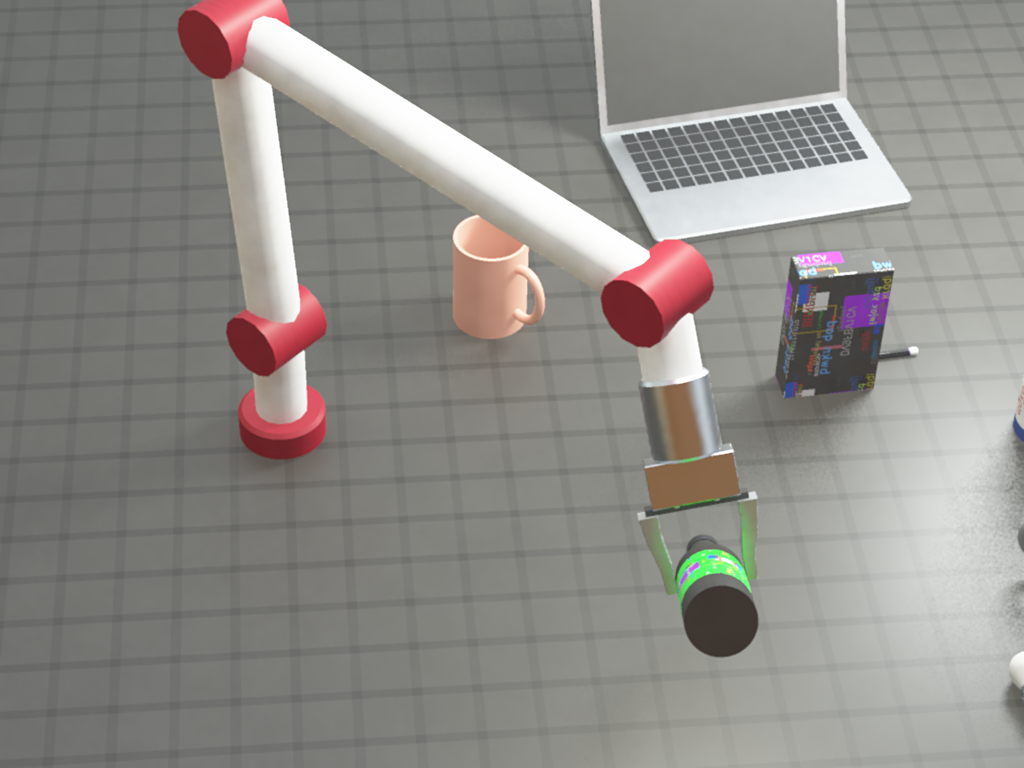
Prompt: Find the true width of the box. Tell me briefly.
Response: To grasp the box, the gripper must open about 0.10 m.

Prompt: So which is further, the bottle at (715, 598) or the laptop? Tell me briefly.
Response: As for the bottle at (715, 598) and the laptop, the farther away is the laptop.

